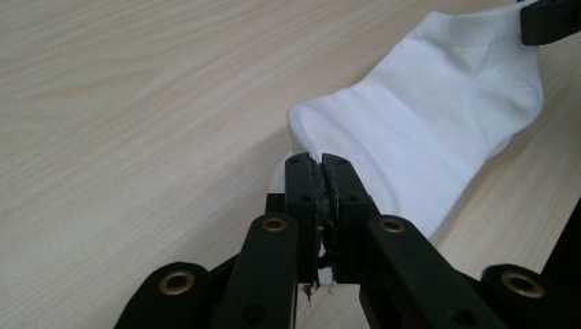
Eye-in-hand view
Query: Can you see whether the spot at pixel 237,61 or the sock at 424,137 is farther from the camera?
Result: The spot at pixel 237,61.
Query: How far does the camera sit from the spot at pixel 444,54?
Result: Approx. 17.9 cm.
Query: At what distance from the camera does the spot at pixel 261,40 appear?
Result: Approx. 21.9 cm.
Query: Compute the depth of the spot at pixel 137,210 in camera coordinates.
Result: Approx. 14.6 cm.
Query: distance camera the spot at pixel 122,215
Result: Approx. 14.4 cm.
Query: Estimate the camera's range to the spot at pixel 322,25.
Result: Approx. 23.9 cm.
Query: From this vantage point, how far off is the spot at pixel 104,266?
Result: Approx. 13.2 cm.
